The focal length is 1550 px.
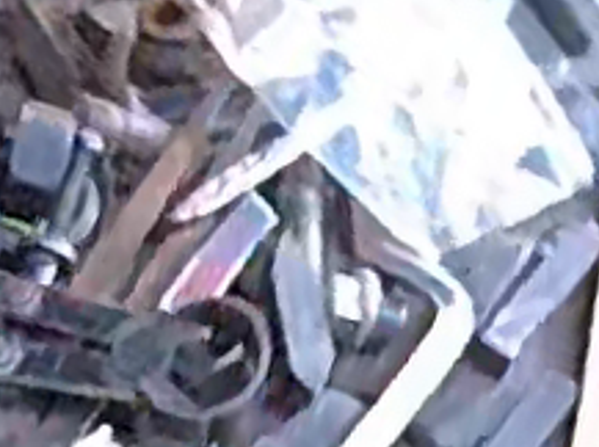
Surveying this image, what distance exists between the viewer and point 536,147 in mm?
409

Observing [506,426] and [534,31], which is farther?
[534,31]

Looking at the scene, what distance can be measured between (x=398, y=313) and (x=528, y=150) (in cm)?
7.1

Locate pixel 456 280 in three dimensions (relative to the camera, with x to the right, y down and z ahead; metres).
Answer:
(0.037, 0.013, 0.361)

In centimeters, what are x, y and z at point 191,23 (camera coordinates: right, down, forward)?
(-2.8, -5.2, 40.3)

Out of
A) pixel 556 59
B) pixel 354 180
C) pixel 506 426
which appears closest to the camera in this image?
pixel 506 426

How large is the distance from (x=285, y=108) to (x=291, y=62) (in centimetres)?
1.6

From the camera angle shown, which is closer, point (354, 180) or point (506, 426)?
point (506, 426)

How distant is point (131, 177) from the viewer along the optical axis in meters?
0.368

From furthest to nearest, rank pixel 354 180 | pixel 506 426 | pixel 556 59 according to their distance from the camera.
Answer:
pixel 556 59 > pixel 354 180 > pixel 506 426

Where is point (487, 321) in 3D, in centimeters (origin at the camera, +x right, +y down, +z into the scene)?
(4.4, 2.3, 36.1)

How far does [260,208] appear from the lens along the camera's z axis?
0.366m

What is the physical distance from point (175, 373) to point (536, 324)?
0.094m

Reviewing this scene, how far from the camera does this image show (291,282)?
0.348m

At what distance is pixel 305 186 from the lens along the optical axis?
38.5cm

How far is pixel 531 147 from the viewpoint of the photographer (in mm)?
408

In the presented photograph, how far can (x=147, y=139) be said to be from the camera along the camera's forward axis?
37.2 centimetres

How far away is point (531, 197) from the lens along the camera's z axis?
0.399m

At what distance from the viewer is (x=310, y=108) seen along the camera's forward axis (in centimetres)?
39.2

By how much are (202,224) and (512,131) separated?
0.094 meters

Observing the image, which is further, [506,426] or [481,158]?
[481,158]

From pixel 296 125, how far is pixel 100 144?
54 millimetres
